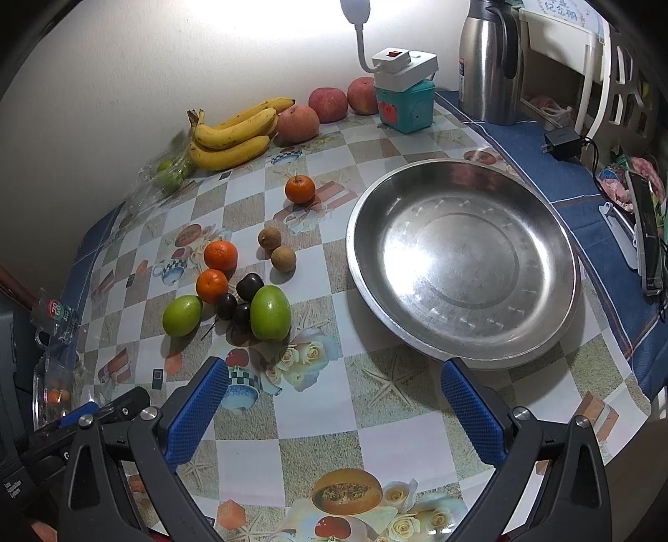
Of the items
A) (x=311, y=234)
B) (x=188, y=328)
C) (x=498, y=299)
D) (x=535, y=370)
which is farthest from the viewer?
(x=311, y=234)

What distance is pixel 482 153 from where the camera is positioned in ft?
0.946

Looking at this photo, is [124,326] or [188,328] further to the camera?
[124,326]

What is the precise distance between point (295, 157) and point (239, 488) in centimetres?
42.4

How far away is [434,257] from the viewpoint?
231 mm

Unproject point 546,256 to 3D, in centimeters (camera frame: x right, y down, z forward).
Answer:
(21.9, -3.1, 19.4)

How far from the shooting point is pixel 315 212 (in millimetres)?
291

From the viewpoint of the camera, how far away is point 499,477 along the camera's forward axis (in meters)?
0.040

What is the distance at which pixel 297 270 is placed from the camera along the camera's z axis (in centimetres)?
25.6

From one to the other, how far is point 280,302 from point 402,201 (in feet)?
0.550

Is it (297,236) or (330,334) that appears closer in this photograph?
(330,334)

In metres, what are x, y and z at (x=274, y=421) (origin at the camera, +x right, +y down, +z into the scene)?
(-0.049, 0.112, 0.188)

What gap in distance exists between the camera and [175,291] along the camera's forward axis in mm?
286

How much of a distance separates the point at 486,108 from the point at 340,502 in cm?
58.2

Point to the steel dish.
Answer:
[555, 266]

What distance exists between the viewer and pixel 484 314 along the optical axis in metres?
0.194

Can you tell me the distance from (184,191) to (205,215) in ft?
0.434

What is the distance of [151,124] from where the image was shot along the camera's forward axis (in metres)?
0.385
